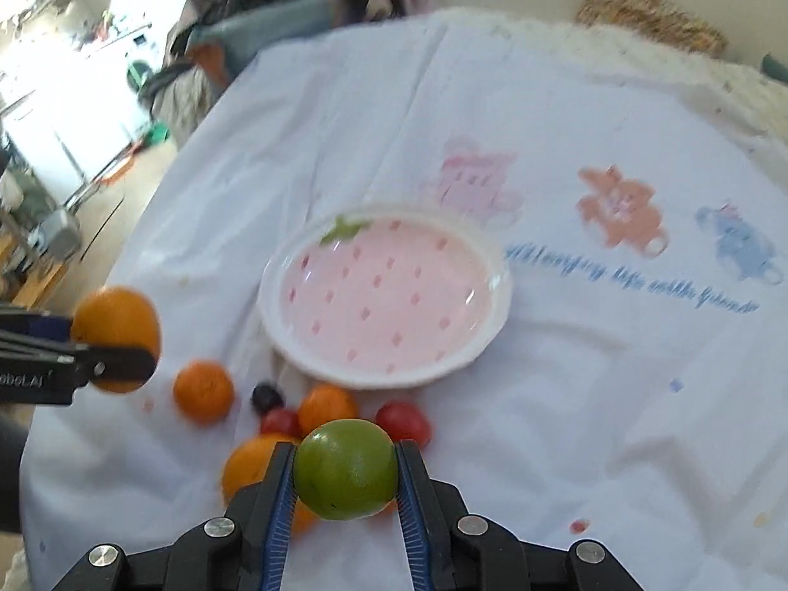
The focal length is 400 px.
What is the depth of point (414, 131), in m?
0.438
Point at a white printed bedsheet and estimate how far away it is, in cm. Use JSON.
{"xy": [669, 393], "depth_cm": 21.1}
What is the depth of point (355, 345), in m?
0.298
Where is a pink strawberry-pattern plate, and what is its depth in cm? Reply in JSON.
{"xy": [378, 298], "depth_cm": 32.3}
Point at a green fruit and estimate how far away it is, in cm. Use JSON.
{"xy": [346, 465], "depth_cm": 10.3}
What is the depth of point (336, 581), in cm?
19.6
